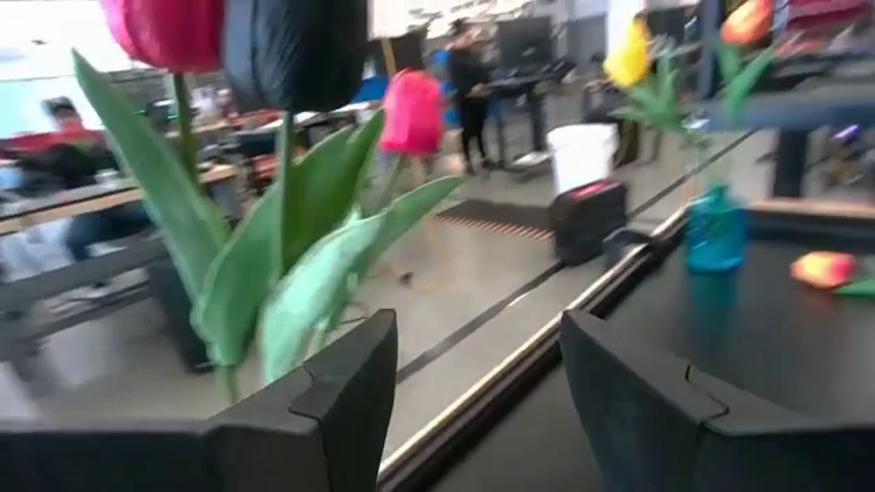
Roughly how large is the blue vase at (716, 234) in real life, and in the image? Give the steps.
True size ≈ 10.9 cm
Opposite edges: (716, 186), (716, 271)
Size in the image = 271 − 186 = 85 px
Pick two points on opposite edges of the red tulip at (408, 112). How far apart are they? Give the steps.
True size ≈ 3.1 cm
Opposite edges: (385, 110), (442, 115)
Size in the image = √((442 − 385)² + (115 − 110)²) = 57 px
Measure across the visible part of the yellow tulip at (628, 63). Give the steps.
True size ≈ 6.6 cm
Opposite edges: (614, 82), (649, 36)
Size in the image = √((649 − 614)² + (82 − 36)²) = 58 px
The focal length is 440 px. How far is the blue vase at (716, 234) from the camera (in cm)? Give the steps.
Distance = focal length × true size ÷ size in the image = 440 × 10.9 ÷ 85 = 56.4 cm
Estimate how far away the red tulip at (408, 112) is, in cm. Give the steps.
Distance = focal length × true size ÷ size in the image = 440 × 3.1 ÷ 57 = 23.9 cm
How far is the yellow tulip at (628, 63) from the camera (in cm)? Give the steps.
Distance = focal length × true size ÷ size in the image = 440 × 6.6 ÷ 58 = 50.1 cm
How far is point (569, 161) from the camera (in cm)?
309.6
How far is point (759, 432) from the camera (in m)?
0.050
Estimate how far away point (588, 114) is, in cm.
420.9
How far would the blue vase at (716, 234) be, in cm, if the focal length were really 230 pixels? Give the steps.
Distance = focal length × true size ÷ size in the image = 230 × 10.9 ÷ 85 = 29.5 cm
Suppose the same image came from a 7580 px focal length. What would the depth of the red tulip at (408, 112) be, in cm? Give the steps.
Distance = focal length × true size ÷ size in the image = 7580 × 3.1 ÷ 57 = 412.2 cm
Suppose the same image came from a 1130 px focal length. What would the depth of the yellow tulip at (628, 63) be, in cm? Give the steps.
Distance = focal length × true size ÷ size in the image = 1130 × 6.6 ÷ 58 = 128.6 cm
